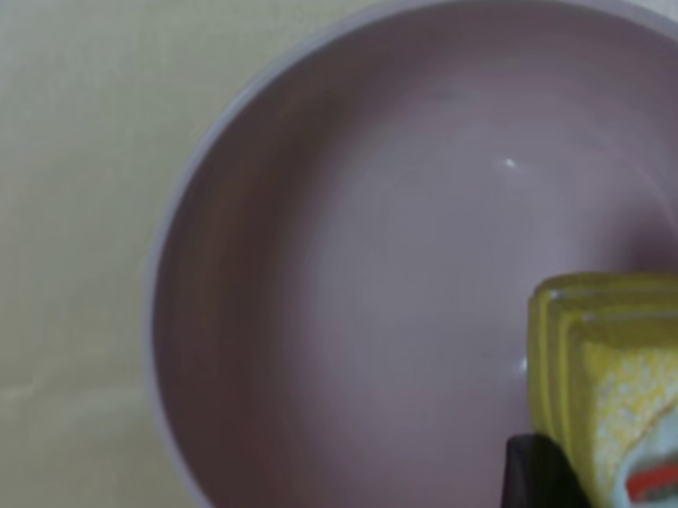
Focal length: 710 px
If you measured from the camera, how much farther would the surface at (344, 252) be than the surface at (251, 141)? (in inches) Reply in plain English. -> Around 1.9 inches, I think.
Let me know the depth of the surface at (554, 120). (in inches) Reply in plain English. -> I'd estimate 7.8 inches.
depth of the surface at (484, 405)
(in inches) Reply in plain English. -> The depth is 9.0 inches.
